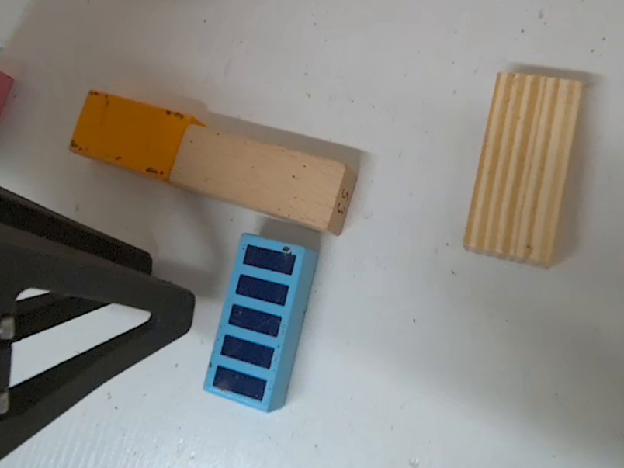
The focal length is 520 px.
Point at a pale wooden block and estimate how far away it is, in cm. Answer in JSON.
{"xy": [535, 102], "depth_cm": 18.5}
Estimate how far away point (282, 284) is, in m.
0.20
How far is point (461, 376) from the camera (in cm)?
18.6
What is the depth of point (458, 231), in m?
0.20
